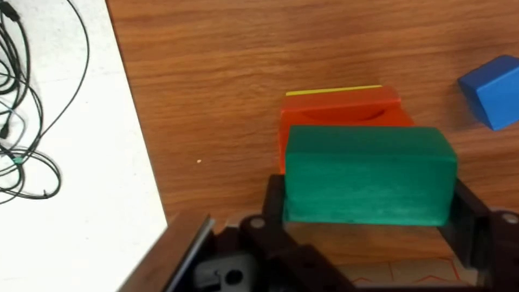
> Suppose scene points in front of the lens get negative z values. Which object's z is the minimum of the two, the blue block seen at (500, 88) or the green block seen at (370, 174)?
The blue block
> To check whether a tray fits between them, you run a ruler from the blue block seen at (500, 88) toward the green block seen at (370, 174). Which way in the picture does it point, right or left?
Left
> If the robot pushed the green block seen at (370, 174) sideways toward the blue block seen at (500, 88), would it push to the left or right, as seen by the camera?
Right
> First claim: the blue block seen at (500, 88) is not nearer the camera than the green block seen at (370, 174). Second claim: the green block seen at (370, 174) is not nearer the camera than the blue block seen at (500, 88). Which is accurate, the second claim or the first claim?
The first claim
